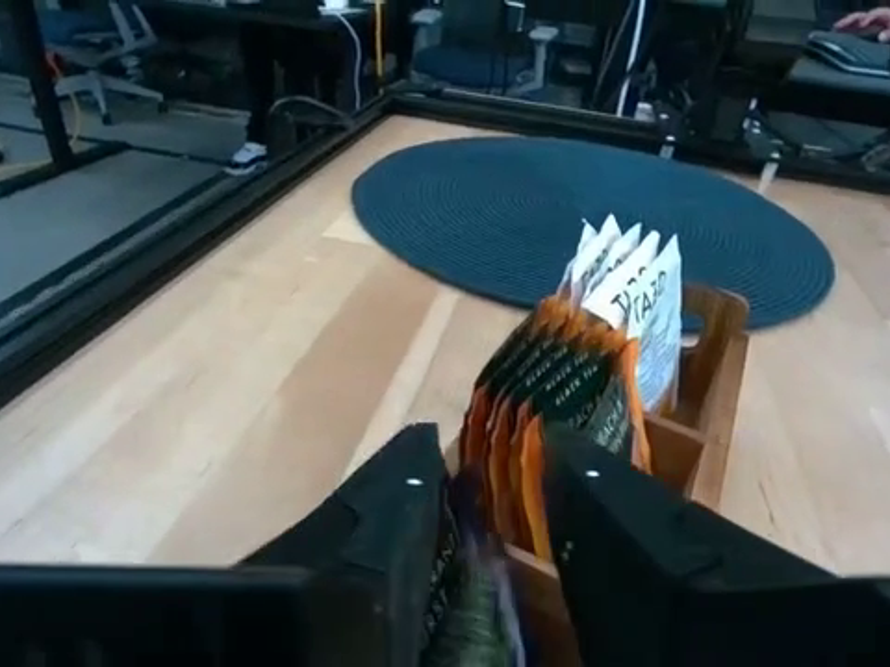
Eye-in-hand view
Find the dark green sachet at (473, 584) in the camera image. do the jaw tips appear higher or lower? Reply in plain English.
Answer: In the camera image, the jaw tips appear higher than the dark green sachet at (473, 584).
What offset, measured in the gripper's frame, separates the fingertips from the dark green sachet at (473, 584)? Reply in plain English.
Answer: The move is 0.2 cm to the left, 4.1 cm down and 1.0 cm forward.
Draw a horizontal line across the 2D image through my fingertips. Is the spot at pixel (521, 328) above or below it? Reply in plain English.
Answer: The spot at pixel (521, 328) appears above the fingertips in the 2D image.
